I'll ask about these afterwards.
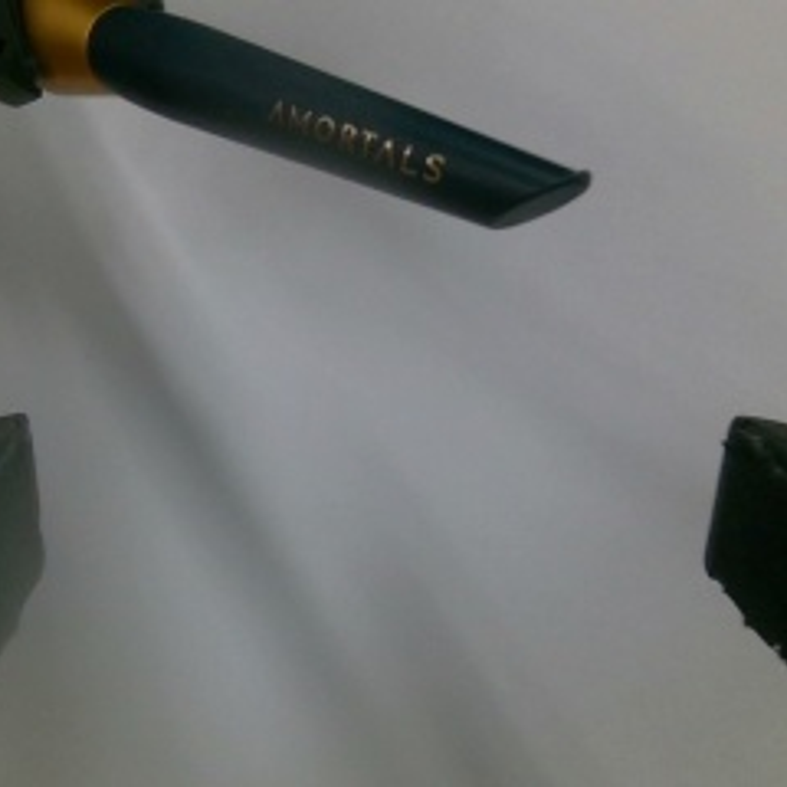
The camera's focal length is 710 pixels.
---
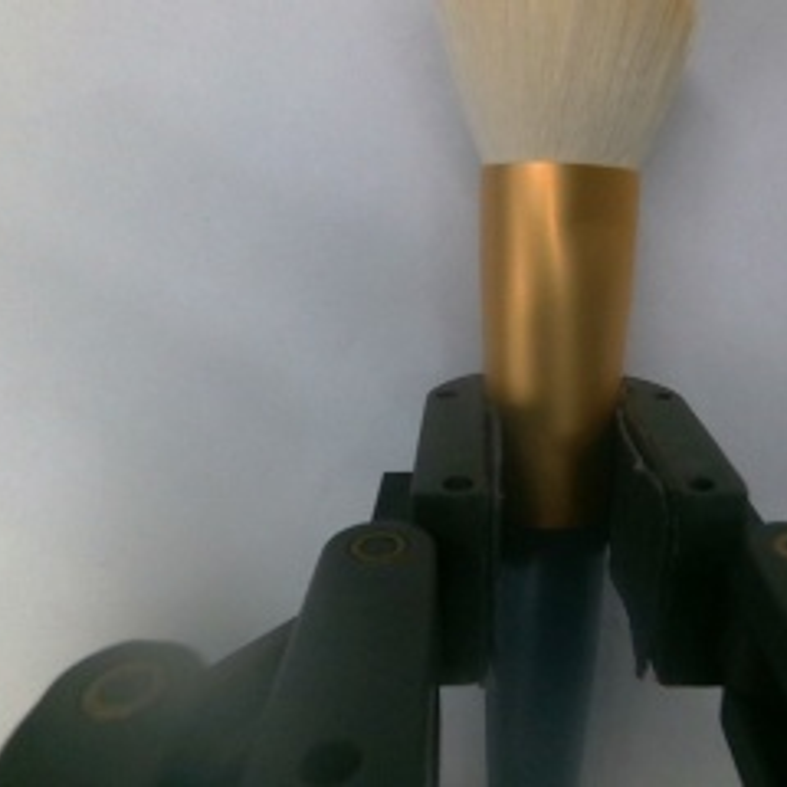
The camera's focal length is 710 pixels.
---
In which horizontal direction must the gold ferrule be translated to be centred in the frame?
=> left
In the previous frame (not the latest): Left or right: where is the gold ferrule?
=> left
